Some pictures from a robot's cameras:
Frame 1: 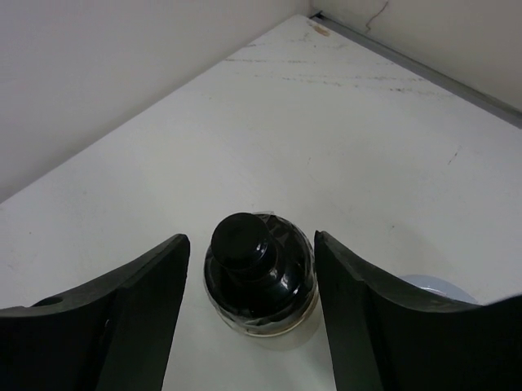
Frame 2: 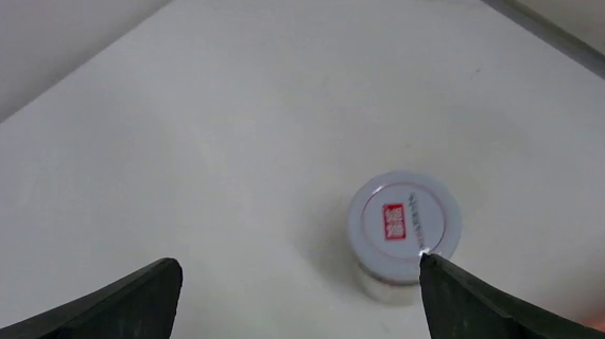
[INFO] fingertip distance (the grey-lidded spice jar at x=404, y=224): 9.1cm
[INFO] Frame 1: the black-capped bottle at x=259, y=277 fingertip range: 1.9cm
